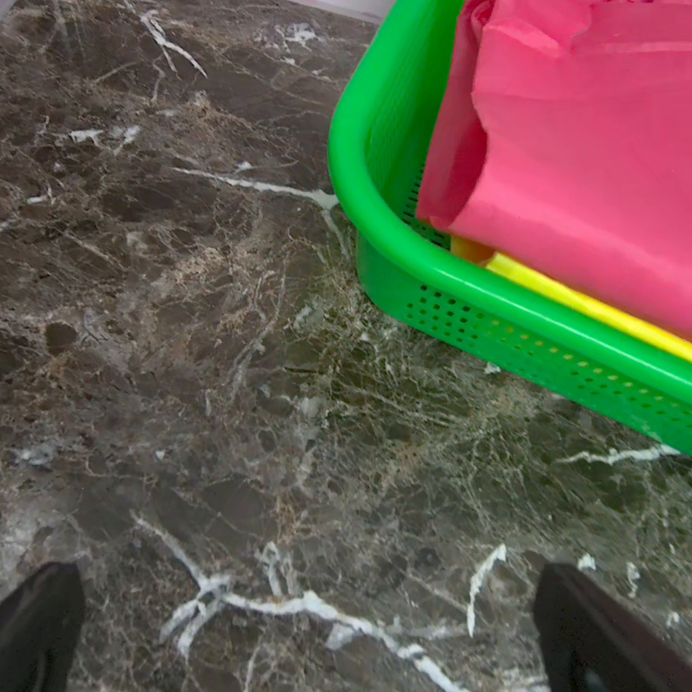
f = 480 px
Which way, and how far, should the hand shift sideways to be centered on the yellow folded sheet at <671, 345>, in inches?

5.5 inches to the right, more or less.

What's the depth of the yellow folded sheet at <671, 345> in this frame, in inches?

Estimated at 7.4 inches.

